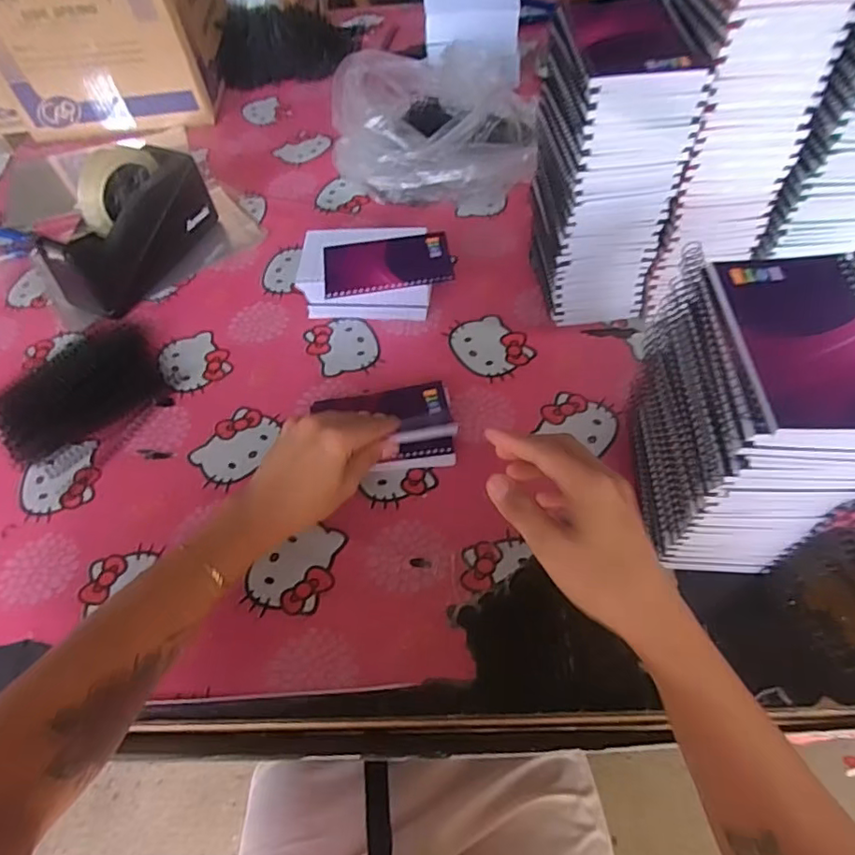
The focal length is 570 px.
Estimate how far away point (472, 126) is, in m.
0.675
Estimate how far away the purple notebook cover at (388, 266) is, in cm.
57.9
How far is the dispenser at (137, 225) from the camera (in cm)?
65.8
